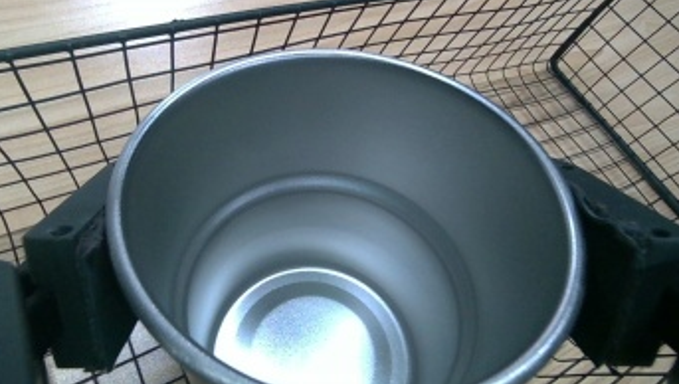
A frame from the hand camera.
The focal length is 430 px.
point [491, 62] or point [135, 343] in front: point [135, 343]
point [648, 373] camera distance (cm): 18.1
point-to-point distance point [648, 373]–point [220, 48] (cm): 24.3
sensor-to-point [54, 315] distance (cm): 6.6
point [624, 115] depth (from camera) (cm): 28.2
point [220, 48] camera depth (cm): 22.4
